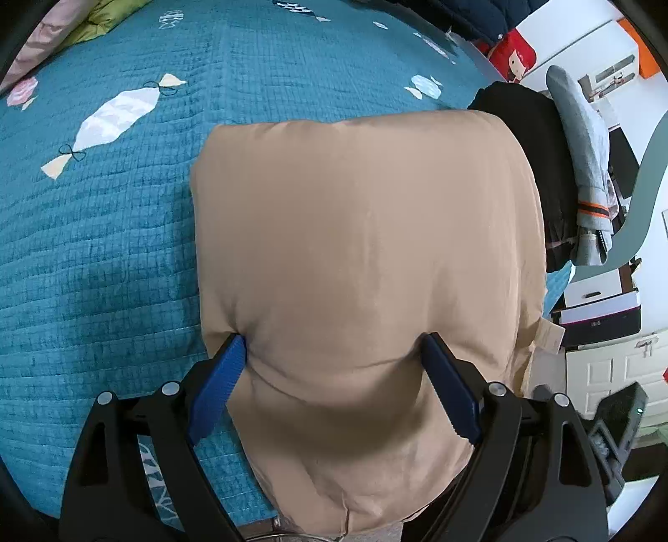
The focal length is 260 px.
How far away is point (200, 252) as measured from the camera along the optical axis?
101 mm

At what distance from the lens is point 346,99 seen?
25.3 cm

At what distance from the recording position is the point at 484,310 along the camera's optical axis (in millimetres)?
117

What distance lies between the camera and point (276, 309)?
0.097m

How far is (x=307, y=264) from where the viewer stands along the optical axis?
9.5 cm

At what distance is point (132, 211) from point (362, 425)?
0.192m

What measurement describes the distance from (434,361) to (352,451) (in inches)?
2.33

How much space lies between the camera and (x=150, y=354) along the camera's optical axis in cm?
12.2

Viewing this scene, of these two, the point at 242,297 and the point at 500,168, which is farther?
the point at 500,168

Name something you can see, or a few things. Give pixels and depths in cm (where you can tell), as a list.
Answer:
- grey garment (585, 167)
- tan garment (359, 250): 9.5 cm

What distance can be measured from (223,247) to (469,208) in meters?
0.115

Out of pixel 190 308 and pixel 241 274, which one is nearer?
pixel 241 274

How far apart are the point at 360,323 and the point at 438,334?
1.49 inches

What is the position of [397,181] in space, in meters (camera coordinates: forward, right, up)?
(0.099, 0.026, 0.037)

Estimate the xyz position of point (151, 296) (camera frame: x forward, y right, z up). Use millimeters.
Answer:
(131, -115, -17)

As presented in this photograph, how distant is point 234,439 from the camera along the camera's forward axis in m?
0.130

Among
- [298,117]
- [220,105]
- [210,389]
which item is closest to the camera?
[210,389]

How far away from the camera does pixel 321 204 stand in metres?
0.092
